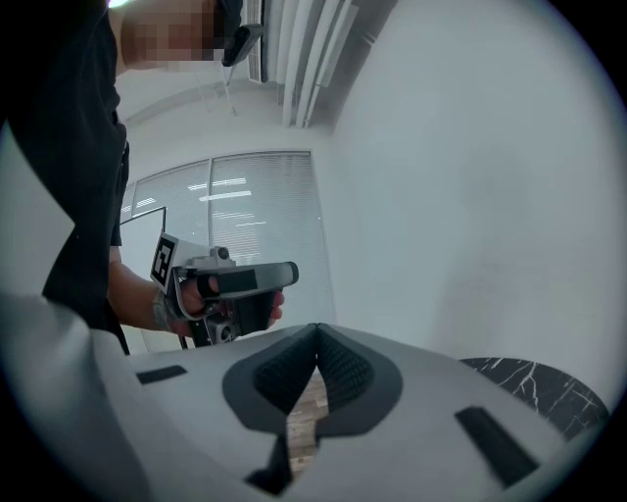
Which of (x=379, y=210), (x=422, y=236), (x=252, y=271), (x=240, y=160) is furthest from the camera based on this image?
(x=240, y=160)

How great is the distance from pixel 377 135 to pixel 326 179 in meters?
0.72

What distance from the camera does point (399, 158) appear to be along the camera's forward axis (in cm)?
73.8

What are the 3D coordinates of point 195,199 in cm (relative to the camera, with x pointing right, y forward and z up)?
(-125.8, 125.7, 54.2)

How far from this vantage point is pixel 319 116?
155.4 cm

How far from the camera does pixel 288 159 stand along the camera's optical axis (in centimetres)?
146.1

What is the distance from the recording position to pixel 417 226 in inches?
27.33

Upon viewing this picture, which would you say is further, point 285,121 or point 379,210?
point 285,121

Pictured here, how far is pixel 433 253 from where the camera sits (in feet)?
2.02

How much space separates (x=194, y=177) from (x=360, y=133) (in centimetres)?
174.2

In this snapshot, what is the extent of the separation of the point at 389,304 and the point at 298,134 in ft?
6.48

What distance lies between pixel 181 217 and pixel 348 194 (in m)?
1.75

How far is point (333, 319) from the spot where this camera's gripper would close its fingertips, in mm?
1481

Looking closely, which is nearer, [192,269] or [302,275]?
[192,269]

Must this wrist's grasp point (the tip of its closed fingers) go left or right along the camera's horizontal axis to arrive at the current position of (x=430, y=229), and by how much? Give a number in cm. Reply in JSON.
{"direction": "right", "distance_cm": 57.5}

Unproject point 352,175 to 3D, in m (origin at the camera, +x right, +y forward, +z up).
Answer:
(0.349, 1.296, 0.724)

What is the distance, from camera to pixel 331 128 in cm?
156.2

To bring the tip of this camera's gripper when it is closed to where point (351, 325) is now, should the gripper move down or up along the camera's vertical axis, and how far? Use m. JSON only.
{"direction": "down", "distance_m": 0.665}

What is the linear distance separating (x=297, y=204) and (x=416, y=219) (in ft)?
3.56

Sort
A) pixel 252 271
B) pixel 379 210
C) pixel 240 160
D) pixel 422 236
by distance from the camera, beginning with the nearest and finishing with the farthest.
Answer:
1. pixel 252 271
2. pixel 422 236
3. pixel 379 210
4. pixel 240 160

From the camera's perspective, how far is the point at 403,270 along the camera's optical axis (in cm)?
82.3

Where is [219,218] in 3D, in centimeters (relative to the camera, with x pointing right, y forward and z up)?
(-94.2, 129.6, 32.6)

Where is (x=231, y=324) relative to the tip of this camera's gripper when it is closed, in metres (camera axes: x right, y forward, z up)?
(-0.104, 0.063, -0.044)

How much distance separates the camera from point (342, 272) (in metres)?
1.45

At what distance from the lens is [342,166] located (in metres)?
1.44

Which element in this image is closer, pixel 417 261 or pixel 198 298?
pixel 198 298

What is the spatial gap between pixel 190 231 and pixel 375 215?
1724 millimetres
